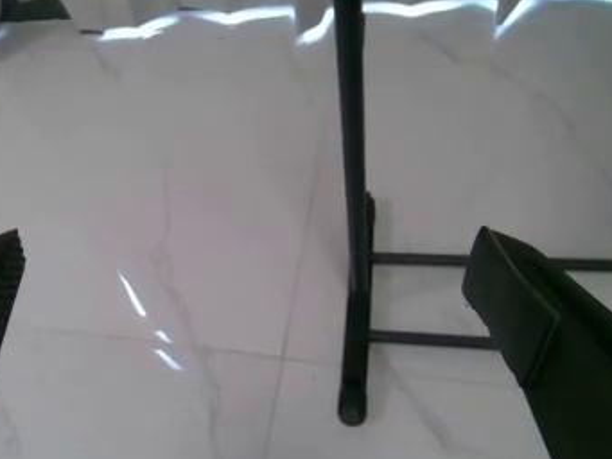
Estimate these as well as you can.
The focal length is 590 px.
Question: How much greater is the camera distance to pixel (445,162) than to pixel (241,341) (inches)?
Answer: 7.7 inches

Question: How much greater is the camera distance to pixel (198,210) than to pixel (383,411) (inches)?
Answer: 9.7 inches

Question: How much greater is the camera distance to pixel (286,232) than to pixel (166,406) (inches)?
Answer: 7.4 inches

